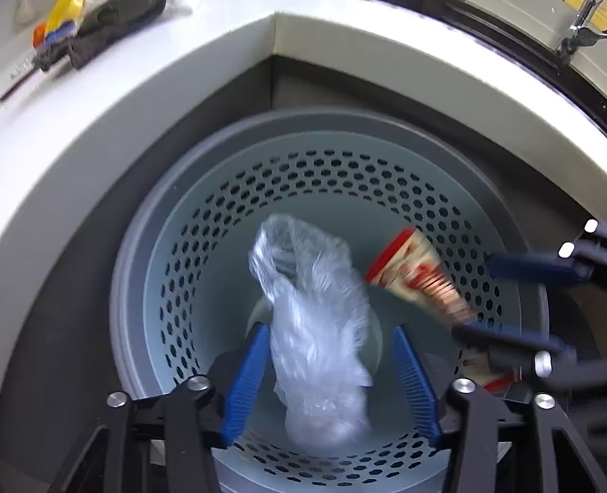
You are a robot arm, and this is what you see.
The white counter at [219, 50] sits 13 cm from the camera.
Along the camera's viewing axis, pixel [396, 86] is 16 cm out.
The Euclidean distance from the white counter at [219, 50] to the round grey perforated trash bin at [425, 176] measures 17 cm.
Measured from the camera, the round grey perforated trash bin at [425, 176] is 21 cm away.
